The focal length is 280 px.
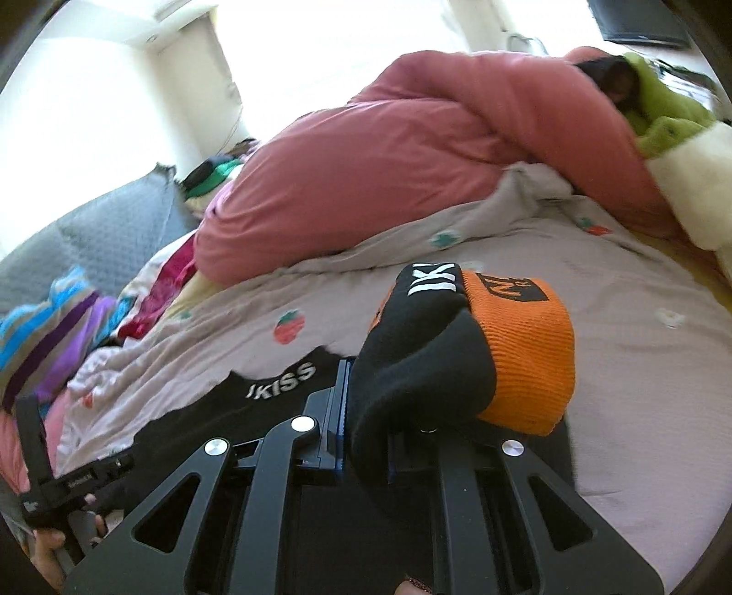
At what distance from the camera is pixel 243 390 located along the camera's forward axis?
32.1 cm

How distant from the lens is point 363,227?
43.9 centimetres

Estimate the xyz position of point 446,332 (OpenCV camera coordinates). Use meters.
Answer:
(0.026, 0.010, 0.086)

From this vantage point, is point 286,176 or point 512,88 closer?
point 512,88

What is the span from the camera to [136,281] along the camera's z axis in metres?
0.813

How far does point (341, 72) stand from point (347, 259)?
2.558 meters

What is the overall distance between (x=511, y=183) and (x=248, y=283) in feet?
1.723

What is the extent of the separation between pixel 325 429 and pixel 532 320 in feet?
0.249

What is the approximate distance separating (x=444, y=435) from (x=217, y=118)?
10.090 ft

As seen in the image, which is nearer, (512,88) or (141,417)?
(512,88)

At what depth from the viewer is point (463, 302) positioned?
93 mm

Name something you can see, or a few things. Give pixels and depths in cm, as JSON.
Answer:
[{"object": "black sleeve", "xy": [411, 366], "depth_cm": 8.2}]

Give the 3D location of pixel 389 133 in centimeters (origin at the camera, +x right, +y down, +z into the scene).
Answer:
(3.9, -25.8, 37.9)

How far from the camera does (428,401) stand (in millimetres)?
73

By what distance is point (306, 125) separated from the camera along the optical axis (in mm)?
410

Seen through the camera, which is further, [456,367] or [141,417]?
[141,417]

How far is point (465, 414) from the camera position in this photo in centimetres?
7.4

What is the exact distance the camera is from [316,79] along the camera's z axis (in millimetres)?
1977
